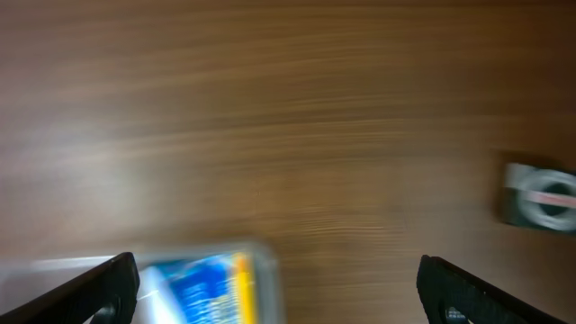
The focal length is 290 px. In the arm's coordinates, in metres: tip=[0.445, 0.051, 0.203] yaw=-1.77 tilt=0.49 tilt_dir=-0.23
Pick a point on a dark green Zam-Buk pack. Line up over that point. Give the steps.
Dark green Zam-Buk pack: pixel (541, 188)
Going straight down, the gripper lands at: (282, 207)
Error right in the picture ~ 0.252 m
Error up in the picture ~ 0.021 m
Picture right, in the arm's axes = (cos(yaw), sin(yaw)) = (cos(-1.77), sin(-1.77)) = (-0.198, -0.980)
Picture up, in the arm's axes = (-sin(yaw), cos(yaw)) = (0.980, -0.198)
Move = error right * picture right + error up * picture up = 0.252 * (-0.198, -0.980) + 0.021 * (0.980, -0.198) = (-0.029, -0.251) m
Target = tip + move = (0.445, 0.051) + (-0.029, -0.251) = (0.416, -0.200) m
Distance to move = sqrt((-0.029)**2 + (-0.251)**2) = 0.253 m
Lined up already (within 0.02 m)? 0.253 >= 0.02, so no
